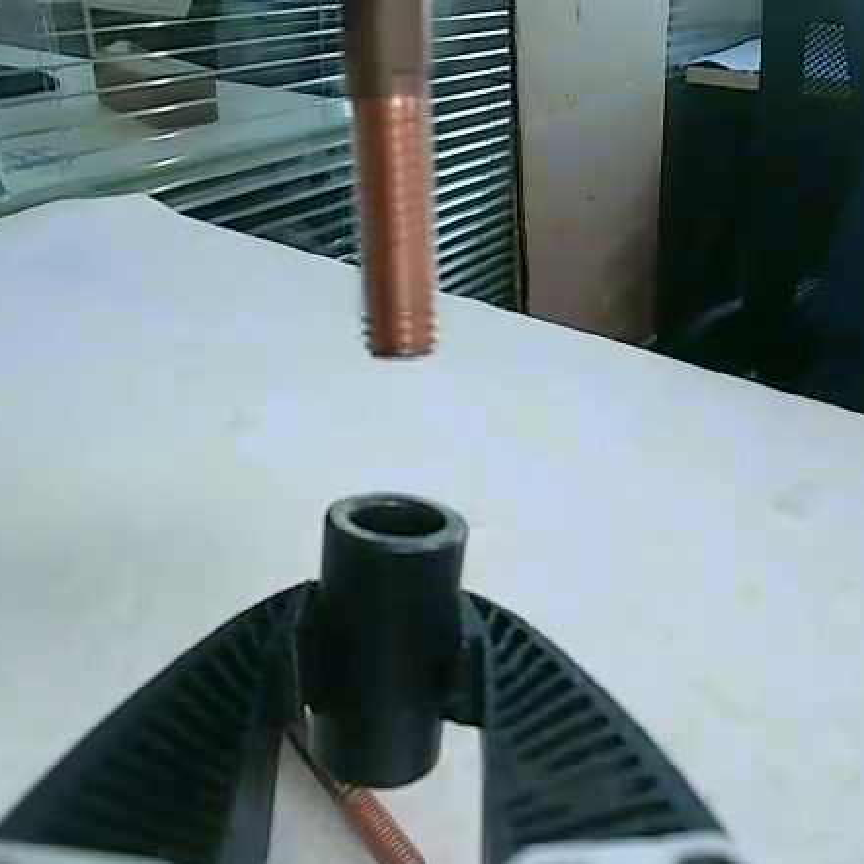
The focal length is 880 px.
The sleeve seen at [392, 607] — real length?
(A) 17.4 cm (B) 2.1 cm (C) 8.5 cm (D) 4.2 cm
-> D
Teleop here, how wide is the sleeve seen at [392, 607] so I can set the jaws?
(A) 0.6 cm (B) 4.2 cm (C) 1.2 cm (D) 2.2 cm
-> D
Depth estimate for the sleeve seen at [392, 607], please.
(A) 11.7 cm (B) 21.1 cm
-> A
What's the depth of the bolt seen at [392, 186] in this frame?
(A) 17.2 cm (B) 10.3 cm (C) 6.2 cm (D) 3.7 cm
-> B
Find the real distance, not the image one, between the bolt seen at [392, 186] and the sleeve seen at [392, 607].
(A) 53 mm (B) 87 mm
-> A
